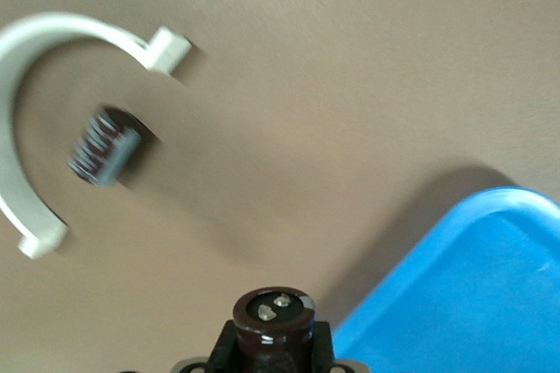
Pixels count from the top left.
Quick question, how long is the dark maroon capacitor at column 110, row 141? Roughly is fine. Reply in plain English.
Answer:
I'd guess 2 inches.
